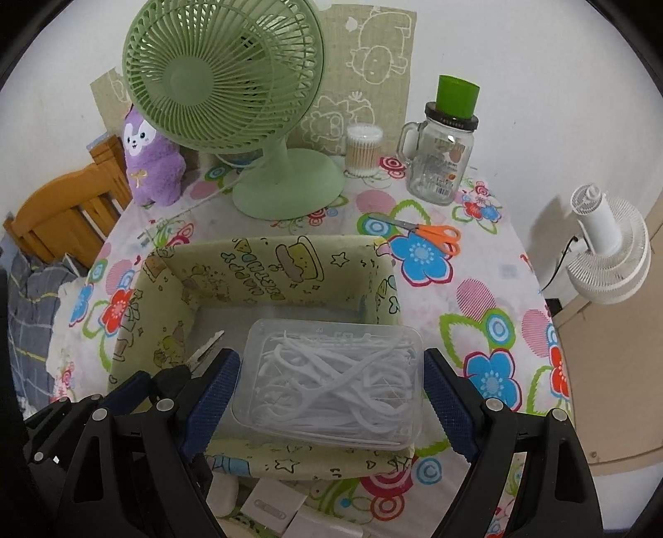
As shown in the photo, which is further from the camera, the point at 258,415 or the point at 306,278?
the point at 306,278

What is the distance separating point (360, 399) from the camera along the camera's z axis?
0.103m

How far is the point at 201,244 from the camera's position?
0.603ft

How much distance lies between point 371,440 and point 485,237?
327mm

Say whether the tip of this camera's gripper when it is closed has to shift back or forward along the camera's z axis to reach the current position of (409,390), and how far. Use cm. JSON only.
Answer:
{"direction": "back", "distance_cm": 2.7}

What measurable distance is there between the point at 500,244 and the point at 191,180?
54.4 centimetres

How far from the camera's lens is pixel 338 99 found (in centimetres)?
34.1

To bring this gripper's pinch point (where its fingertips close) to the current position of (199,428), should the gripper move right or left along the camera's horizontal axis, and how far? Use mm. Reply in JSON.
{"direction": "left", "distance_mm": 45}

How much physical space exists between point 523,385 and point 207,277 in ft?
1.110

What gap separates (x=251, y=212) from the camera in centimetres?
34.0

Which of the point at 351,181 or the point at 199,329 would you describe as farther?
the point at 351,181

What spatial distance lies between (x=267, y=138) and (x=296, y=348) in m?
0.216

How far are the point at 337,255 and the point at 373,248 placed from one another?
1.11 inches

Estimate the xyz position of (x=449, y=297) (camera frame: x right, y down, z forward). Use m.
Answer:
(0.134, 0.016, 0.262)

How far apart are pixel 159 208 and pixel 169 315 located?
0.959ft

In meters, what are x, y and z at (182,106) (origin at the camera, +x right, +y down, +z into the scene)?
(-0.133, -0.160, 0.160)

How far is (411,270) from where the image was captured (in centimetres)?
28.3

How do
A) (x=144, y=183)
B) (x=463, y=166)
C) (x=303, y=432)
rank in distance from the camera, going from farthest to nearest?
1. (x=144, y=183)
2. (x=463, y=166)
3. (x=303, y=432)

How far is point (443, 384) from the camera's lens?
85mm

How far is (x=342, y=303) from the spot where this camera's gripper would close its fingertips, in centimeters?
11.3

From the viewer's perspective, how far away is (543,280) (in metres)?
0.575

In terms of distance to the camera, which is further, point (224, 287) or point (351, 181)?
point (351, 181)

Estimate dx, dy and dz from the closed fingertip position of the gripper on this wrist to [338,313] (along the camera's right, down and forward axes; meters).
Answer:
(0.008, -0.008, 0.116)

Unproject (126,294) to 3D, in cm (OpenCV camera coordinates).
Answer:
(-28.7, 1.6, 27.6)

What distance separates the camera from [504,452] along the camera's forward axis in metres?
0.046

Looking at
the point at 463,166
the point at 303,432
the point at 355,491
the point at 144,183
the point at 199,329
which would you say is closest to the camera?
the point at 303,432

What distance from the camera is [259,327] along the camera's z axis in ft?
0.427
